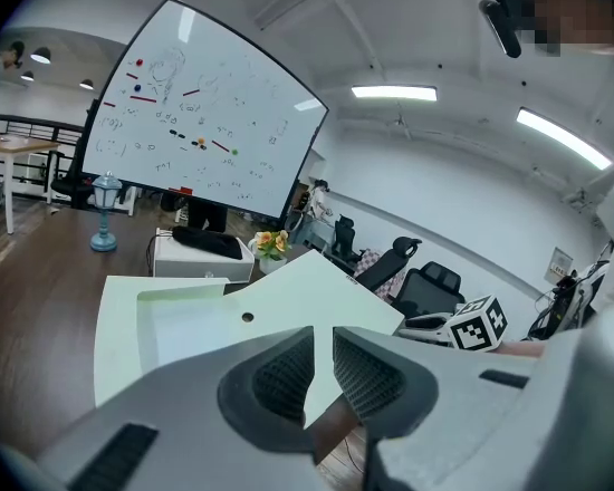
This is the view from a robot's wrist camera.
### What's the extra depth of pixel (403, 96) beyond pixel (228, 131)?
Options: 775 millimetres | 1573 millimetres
775 millimetres

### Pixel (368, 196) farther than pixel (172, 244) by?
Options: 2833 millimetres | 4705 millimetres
2833 millimetres

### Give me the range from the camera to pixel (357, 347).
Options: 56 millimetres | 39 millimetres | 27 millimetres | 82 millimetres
82 millimetres

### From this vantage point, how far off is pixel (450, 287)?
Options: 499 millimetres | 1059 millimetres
1059 millimetres

